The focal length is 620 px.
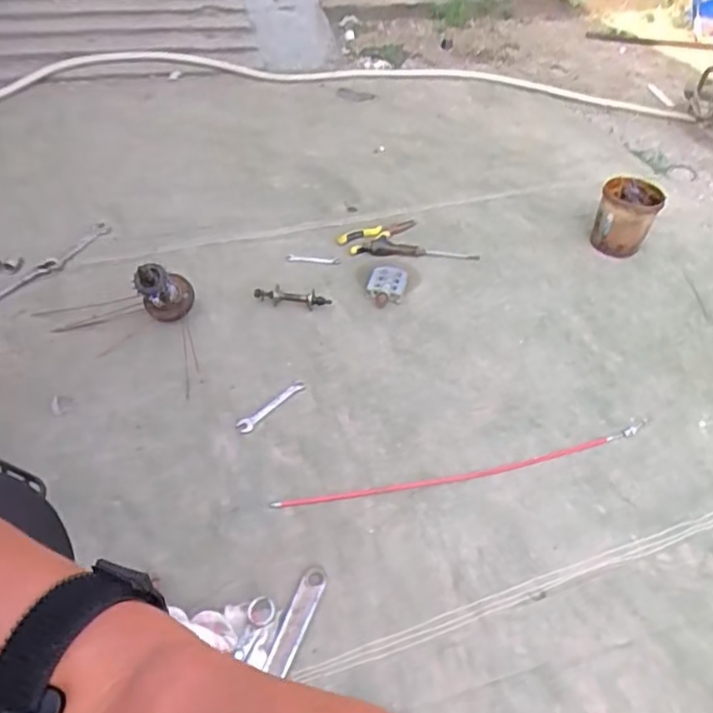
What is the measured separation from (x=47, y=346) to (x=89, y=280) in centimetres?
15.5

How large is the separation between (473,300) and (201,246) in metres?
0.553

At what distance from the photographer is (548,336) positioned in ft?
3.664

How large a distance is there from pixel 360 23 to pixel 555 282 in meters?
1.135

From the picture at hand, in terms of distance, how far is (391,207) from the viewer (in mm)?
1337

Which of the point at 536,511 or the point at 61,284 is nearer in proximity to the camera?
the point at 536,511

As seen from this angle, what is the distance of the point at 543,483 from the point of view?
902 mm

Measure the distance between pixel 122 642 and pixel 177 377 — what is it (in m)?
0.838

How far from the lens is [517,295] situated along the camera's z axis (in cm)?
116.8

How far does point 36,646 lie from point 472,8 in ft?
7.167

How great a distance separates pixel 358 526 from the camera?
2.743ft

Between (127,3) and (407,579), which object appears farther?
(127,3)

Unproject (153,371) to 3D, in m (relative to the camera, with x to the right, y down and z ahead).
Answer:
(-0.328, 0.024, 1.007)

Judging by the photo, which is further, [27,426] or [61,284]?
[61,284]

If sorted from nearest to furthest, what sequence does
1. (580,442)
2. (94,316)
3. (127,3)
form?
(580,442)
(94,316)
(127,3)

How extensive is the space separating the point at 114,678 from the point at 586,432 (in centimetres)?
90.0

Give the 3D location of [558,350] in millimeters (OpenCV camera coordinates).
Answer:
(354, -11, 1091)

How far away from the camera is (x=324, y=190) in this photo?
4.572 feet

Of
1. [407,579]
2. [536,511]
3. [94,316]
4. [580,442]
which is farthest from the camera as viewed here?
[94,316]

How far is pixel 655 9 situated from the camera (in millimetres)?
2179

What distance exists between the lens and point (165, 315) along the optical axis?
1087 millimetres

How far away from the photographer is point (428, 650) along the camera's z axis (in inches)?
28.94

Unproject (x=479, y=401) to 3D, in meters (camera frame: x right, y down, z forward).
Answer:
(0.199, 0.072, 1.007)
